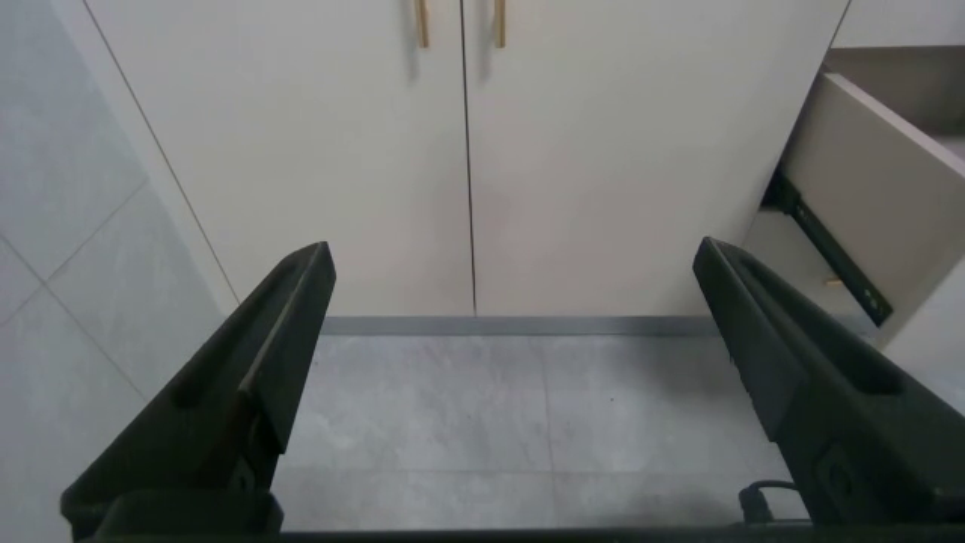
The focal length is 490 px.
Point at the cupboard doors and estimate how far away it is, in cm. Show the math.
Pixel: (605, 136)
Opposite edges: (469, 157), (777, 157)
Size in pixels = 777 - 469 = 308 px
True size ≈ 40.6 cm
Depth = focal length * true size / size in pixels = 490 * 40.6 / 308 = 64.6 cm
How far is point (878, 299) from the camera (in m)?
0.502
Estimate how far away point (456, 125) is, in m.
0.613
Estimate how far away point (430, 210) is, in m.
0.706
